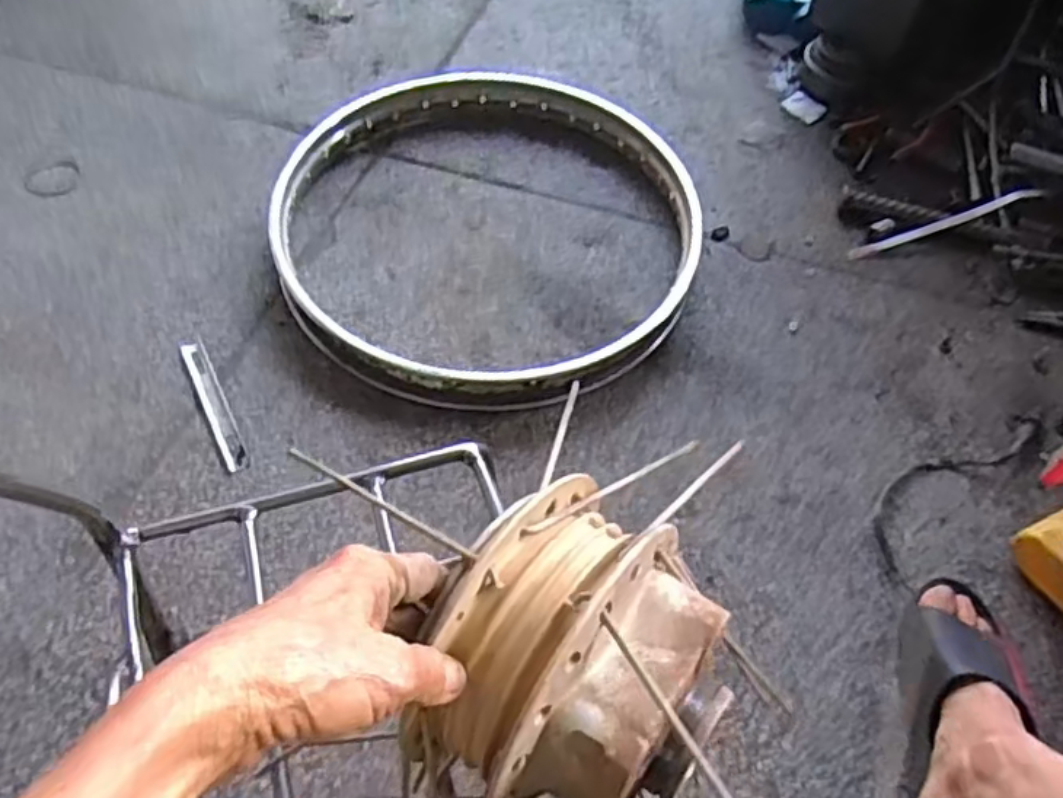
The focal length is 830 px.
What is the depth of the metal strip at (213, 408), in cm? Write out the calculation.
Opposite edges: (188, 343), (240, 471)
True size ≈ 13.3 cm
Apparent size = sqrt((240 - 188)^2 + (471 - 343)^2) = 138 px
Depth = focal length * true size / apparent size = 830 * 13.3 / 138 = 80.0 cm
